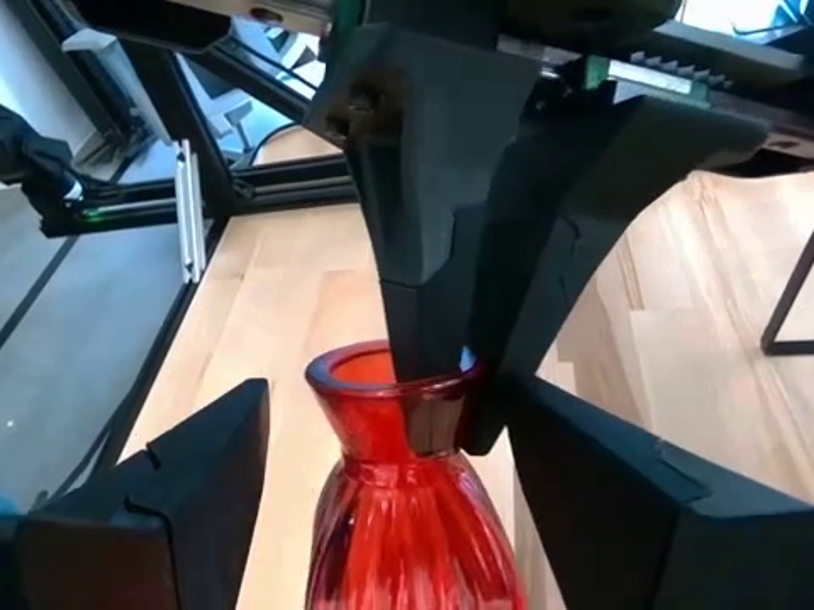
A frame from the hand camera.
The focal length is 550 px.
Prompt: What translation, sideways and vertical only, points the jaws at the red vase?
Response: 0.4 centimetres to the right and 2.4 centimetres down

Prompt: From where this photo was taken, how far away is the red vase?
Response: around 10.3 centimetres

